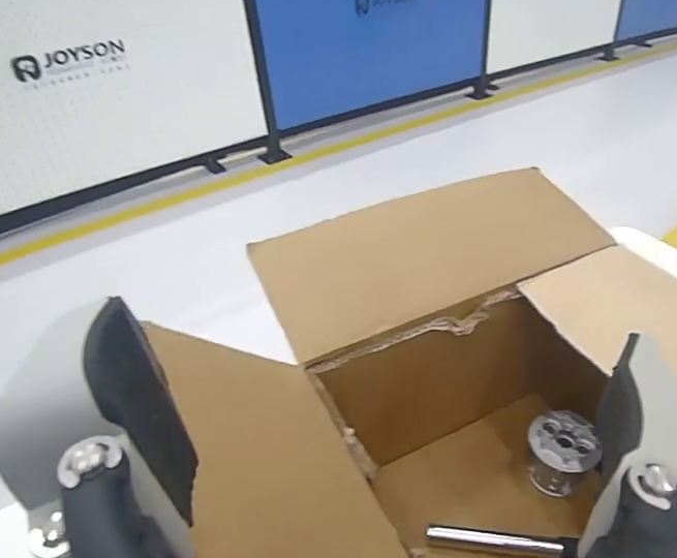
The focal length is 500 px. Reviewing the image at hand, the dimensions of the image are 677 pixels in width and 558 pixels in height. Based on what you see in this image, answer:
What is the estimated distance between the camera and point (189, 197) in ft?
7.621

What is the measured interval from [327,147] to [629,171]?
1.499 metres

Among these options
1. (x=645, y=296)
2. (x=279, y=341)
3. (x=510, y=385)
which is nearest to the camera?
(x=645, y=296)

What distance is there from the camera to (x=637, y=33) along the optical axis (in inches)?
149.86

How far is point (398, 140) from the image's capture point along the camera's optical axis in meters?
2.727

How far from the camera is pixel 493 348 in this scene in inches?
16.19

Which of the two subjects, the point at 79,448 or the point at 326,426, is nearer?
the point at 79,448

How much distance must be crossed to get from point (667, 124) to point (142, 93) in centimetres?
269.7

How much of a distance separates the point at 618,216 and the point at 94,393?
2.161 m

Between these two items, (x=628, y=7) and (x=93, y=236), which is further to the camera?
(x=628, y=7)

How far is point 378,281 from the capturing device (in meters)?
0.385

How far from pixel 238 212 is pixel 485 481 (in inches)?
74.79

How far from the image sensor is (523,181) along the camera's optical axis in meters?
0.471

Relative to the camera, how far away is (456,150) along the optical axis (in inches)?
100.77

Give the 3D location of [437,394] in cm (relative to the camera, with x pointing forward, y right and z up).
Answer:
(41.3, 8.5, -9.8)

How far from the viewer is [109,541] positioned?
6.9 cm

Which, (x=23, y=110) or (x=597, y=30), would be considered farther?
(x=597, y=30)

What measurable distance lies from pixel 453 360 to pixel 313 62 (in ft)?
7.925

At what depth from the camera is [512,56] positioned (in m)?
3.212

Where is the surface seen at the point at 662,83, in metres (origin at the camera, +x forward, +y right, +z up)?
(3.279, 2.226, 1.366)

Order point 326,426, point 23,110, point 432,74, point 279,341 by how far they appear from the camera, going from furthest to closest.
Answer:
point 432,74 → point 23,110 → point 279,341 → point 326,426

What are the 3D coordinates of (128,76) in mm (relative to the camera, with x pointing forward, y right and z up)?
(2098, -857, 826)

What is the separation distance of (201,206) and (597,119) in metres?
2.236
